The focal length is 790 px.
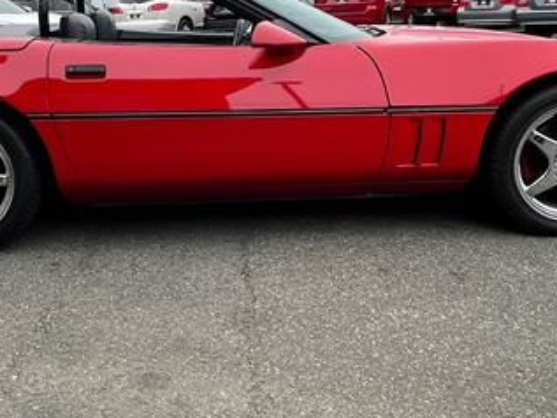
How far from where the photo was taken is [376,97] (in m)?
3.31

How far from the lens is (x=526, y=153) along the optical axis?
11.6 feet

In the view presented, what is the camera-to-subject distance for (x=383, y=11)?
17858 millimetres

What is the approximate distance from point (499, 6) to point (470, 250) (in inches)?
434

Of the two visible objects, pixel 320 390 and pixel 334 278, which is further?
pixel 334 278

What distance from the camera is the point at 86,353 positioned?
2519 mm

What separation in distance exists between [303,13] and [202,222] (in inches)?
43.2

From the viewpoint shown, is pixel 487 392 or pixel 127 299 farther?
pixel 127 299

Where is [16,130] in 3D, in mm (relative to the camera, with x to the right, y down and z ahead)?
(-1108, -330, 3285)

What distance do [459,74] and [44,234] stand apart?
2.01 m

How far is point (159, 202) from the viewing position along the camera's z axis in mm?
3475

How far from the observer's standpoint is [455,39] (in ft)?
11.4

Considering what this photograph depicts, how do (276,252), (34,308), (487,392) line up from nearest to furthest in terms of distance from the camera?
(487,392)
(34,308)
(276,252)

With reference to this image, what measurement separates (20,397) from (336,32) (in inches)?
82.0

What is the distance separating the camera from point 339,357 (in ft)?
8.18

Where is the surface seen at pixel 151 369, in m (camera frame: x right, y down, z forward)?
(-0.38, 0.48, 2.42)

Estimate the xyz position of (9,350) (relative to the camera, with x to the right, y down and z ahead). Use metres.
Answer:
(-0.87, 0.45, 2.54)

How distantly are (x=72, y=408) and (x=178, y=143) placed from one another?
136 cm

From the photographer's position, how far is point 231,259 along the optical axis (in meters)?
3.34

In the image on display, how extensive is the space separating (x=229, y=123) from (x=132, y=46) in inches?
21.5

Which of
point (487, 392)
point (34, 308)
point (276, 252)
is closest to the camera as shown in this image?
point (487, 392)

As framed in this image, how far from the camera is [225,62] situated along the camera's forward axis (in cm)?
328

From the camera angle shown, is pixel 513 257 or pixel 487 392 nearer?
pixel 487 392
